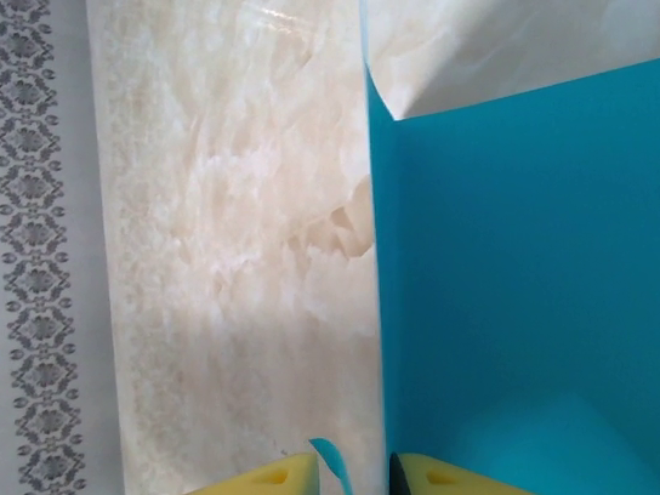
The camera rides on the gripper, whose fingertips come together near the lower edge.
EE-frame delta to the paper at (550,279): 1.8 inches right / 1.0 inches up / 1.4 inches forward
